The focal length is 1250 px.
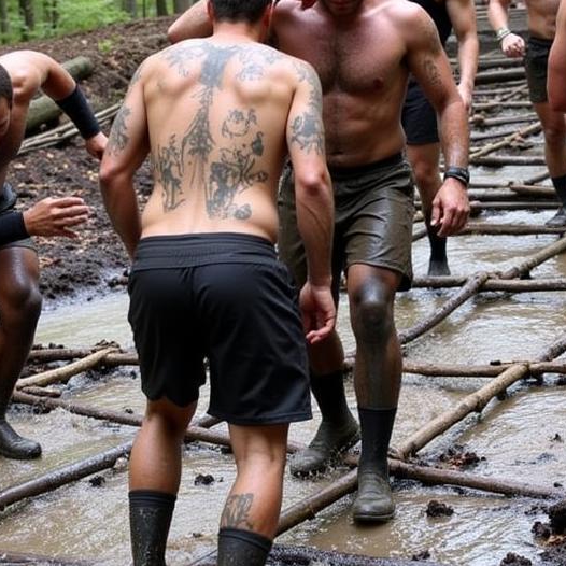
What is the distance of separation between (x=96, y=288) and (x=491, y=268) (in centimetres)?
313

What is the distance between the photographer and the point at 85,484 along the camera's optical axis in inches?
217

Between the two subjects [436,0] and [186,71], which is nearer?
[186,71]

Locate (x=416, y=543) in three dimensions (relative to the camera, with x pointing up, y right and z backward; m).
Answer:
(-0.95, 0.49, -4.57)

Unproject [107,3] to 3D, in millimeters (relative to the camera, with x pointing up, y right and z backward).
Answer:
(6005, -3780, -26845)

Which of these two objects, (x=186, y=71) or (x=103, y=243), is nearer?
(x=186, y=71)

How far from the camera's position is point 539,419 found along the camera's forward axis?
5.82 metres

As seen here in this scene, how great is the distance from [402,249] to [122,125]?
53.7 inches

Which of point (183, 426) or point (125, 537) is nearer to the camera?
point (183, 426)

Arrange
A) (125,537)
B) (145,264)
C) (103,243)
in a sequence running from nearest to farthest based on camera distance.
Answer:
1. (145,264)
2. (125,537)
3. (103,243)

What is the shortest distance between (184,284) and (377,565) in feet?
4.02

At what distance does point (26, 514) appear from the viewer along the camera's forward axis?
522 cm

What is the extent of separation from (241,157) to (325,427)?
1.91 metres

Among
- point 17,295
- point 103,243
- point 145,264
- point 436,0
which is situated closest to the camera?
point 145,264

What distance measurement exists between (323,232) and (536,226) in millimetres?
5632

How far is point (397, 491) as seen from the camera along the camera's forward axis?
513 centimetres

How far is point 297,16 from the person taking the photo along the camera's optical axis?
506 cm

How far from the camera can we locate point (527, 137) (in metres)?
13.5

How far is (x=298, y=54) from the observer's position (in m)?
5.06

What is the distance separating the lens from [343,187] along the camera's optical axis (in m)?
5.07

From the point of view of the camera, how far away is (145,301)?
3.84 metres

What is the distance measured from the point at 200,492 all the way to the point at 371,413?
2.92 ft

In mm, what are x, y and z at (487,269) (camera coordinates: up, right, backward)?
(95, 1442, -8740)
